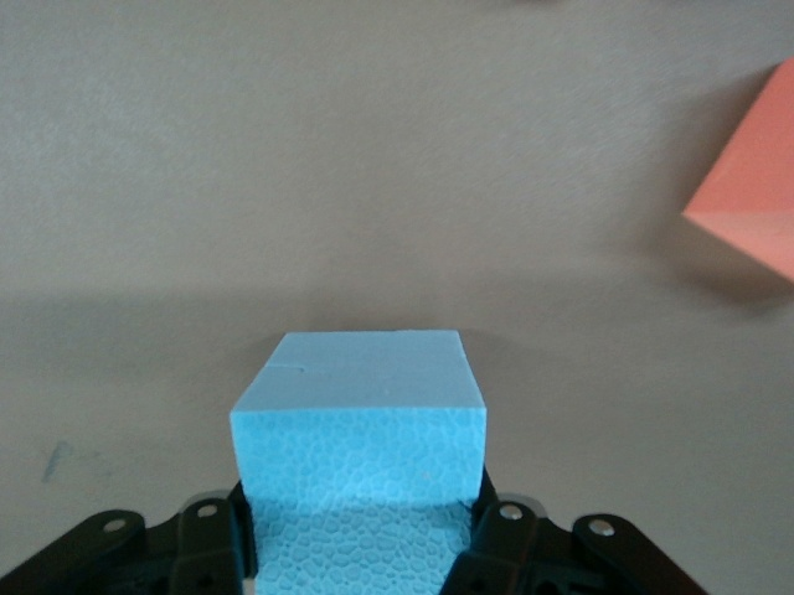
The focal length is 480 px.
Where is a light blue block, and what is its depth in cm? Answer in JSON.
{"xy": [360, 427], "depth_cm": 10.9}
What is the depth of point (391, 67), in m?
0.160
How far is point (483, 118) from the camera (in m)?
0.163
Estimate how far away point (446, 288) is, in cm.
17.3
